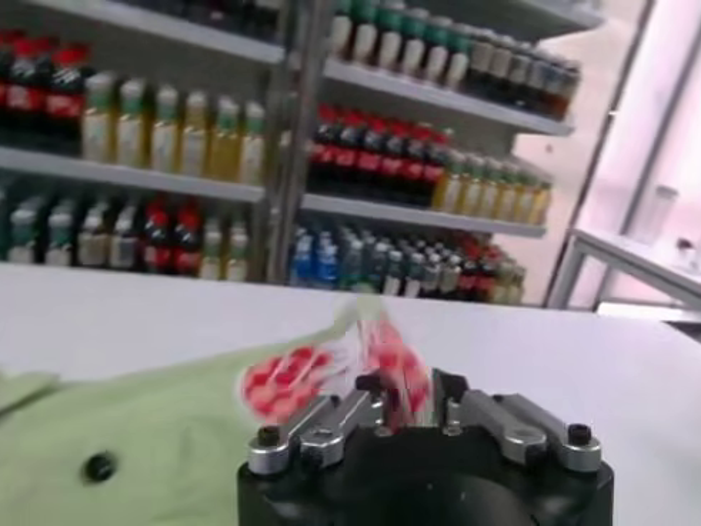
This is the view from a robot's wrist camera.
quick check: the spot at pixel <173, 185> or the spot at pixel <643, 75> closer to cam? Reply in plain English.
The nearer to the camera, of the spot at pixel <173, 185> and the spot at pixel <643, 75>, is the spot at pixel <173, 185>.
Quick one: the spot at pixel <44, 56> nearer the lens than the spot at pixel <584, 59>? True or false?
true
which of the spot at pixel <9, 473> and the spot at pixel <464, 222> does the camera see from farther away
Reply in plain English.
Of the spot at pixel <9, 473> and the spot at pixel <464, 222>, the camera is farther from the spot at pixel <464, 222>.
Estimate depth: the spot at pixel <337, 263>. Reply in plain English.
The z-distance from the camera to the spot at pixel <337, 263> is 4.8 feet.
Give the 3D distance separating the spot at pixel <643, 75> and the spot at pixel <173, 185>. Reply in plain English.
A straight line from the spot at pixel <643, 75> to the spot at pixel <173, 185> would be 7.3 feet long.
